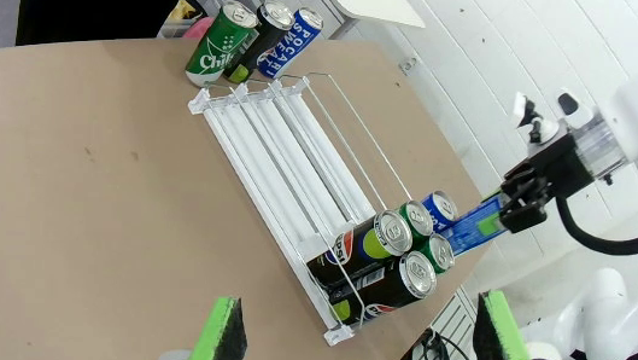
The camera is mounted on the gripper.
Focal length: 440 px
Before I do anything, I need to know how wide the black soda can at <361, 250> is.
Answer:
5.4cm
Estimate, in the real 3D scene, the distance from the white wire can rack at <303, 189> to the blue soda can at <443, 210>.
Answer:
20.5cm
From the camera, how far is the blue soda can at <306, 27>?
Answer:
66.2cm
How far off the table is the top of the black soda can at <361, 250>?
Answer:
15.0cm
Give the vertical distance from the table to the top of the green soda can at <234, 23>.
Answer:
12.9cm
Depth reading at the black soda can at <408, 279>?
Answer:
46.3cm
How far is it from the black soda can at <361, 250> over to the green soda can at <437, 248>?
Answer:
11.5cm
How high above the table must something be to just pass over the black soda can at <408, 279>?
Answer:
15.0cm
